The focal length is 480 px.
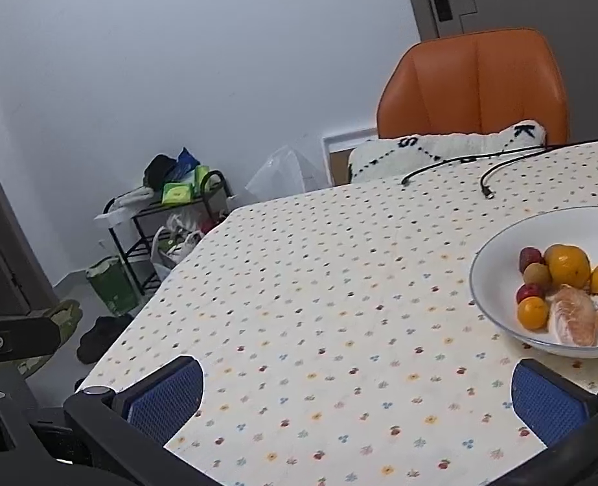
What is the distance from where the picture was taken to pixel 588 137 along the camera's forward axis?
1.696 m

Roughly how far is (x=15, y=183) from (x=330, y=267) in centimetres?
272.0

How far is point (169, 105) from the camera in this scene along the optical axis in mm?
2159

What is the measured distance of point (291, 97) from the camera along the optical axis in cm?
199.3

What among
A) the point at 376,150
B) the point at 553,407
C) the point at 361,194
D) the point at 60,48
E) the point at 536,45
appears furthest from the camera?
the point at 60,48

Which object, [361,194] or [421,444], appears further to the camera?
[361,194]

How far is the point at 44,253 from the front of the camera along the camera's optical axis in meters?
2.757

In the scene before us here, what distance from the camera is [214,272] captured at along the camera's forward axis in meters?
0.652

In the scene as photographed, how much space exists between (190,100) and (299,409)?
1982 mm

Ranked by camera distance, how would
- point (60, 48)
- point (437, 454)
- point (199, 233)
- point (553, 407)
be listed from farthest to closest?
point (60, 48)
point (199, 233)
point (437, 454)
point (553, 407)

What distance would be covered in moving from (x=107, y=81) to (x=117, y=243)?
0.808 meters

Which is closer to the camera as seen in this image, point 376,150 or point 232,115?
point 376,150

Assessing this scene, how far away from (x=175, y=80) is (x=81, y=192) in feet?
3.030

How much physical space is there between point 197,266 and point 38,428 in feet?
2.023

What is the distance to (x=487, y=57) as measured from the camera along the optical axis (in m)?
1.009

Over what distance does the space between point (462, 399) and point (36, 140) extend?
2.793m

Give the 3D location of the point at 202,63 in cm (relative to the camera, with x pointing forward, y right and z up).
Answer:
(201.7, -44.1, 79.1)

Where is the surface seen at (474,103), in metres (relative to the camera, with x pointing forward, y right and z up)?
(1.065, 0.411, 0.335)

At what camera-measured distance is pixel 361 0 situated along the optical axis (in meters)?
1.723

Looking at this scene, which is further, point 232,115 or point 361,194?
point 232,115

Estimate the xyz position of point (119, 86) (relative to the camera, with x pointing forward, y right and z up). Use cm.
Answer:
(217.5, -89.4, 75.7)

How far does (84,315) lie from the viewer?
2505 millimetres

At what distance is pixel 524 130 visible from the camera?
2.983 feet
